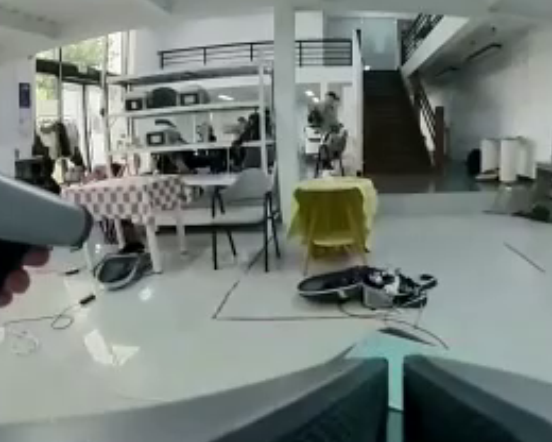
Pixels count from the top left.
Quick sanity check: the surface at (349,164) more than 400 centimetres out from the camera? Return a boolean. true
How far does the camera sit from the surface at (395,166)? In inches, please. Roughly 238.7 inches.
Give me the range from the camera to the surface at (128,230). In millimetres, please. Its depth is about 3766 millimetres.
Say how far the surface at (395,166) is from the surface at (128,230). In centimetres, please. roughly 480.7 centimetres
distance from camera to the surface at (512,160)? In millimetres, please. Roughly 4117 millimetres.
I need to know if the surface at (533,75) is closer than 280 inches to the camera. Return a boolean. true
